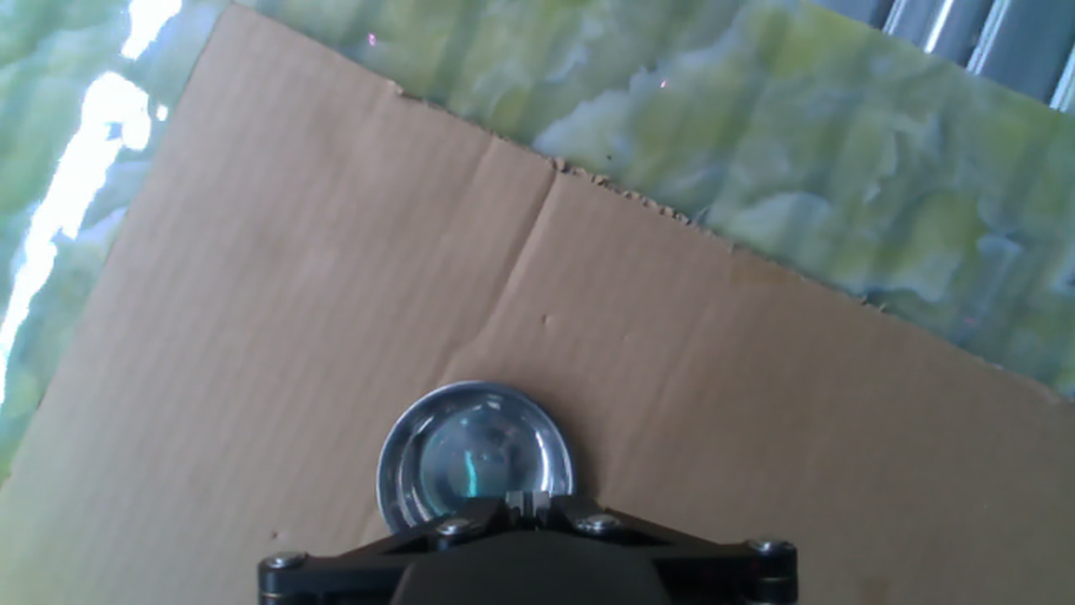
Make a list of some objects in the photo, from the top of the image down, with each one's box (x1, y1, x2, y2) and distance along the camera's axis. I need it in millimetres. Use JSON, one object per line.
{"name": "brown cardboard sheet", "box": [0, 8, 1075, 605], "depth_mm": 305}
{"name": "round metal bowl", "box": [378, 381, 574, 533], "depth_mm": 304}

